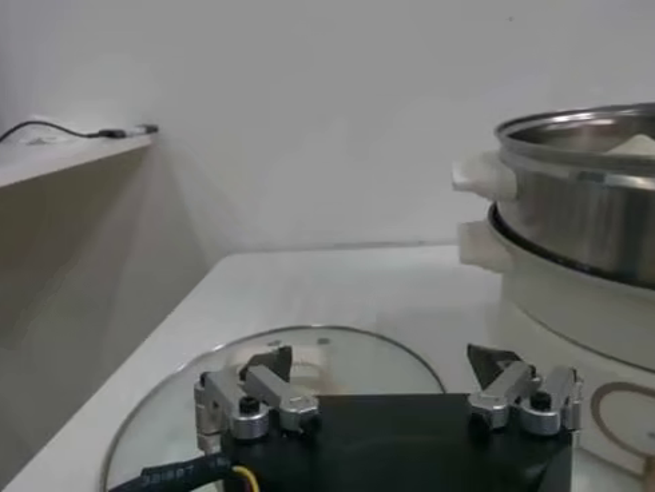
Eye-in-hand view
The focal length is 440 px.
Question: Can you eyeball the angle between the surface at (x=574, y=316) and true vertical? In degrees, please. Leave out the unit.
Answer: 7

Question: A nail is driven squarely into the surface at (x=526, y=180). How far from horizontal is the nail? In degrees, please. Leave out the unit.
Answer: 1

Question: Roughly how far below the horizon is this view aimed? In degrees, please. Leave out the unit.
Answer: 20

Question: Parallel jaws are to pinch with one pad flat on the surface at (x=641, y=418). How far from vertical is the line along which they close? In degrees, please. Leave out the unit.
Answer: 85

